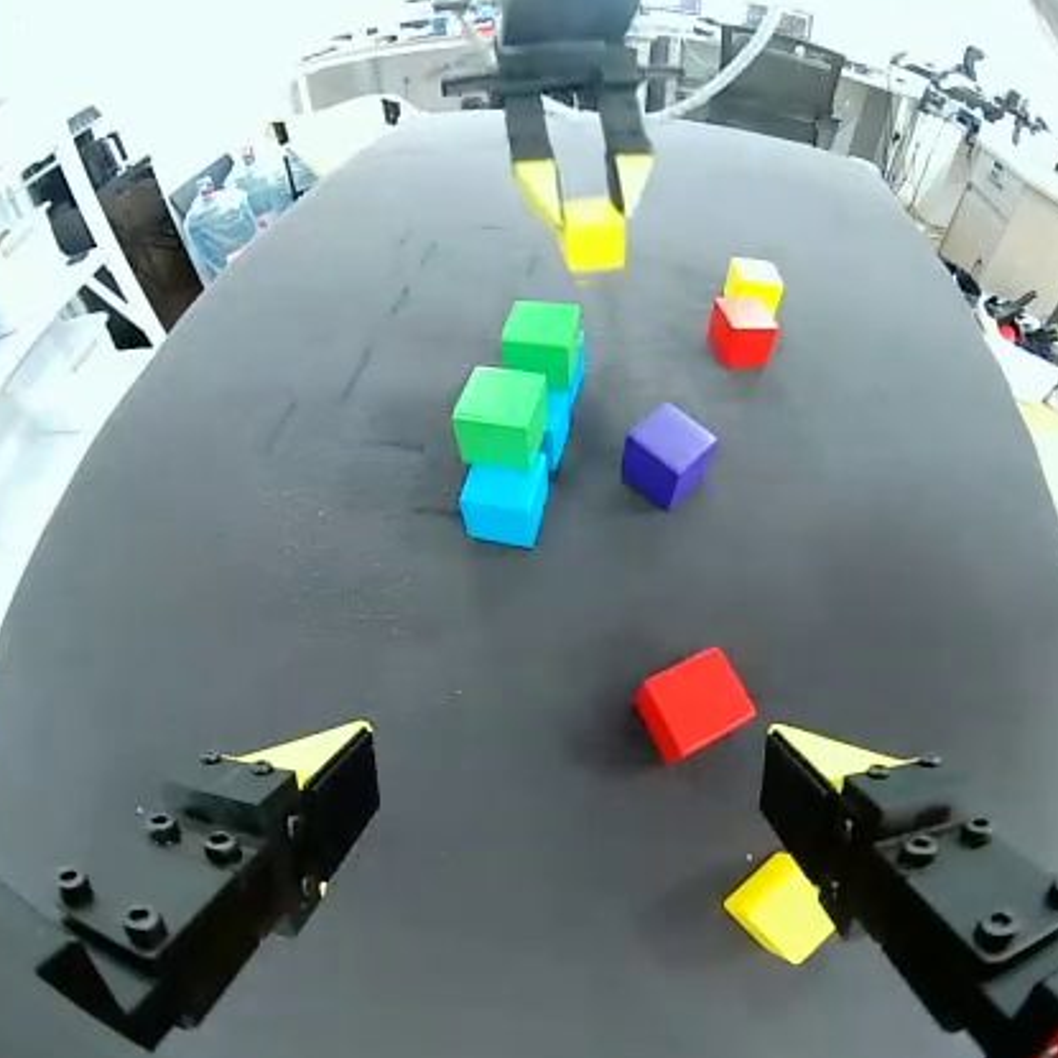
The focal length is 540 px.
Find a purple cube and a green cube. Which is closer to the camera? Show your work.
Purple cube: pixel (671, 447), depth ≈ 22.7 cm
Green cube: pixel (500, 416), depth ≈ 19.8 cm
Depths: 19.8 < 22.7
Answer: green cube
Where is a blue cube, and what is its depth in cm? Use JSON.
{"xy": [500, 500], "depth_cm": 21.3}
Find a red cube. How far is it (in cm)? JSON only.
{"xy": [692, 702], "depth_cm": 17.3}
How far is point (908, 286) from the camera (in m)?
0.37
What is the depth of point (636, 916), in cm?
15.9
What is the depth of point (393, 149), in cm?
51.6
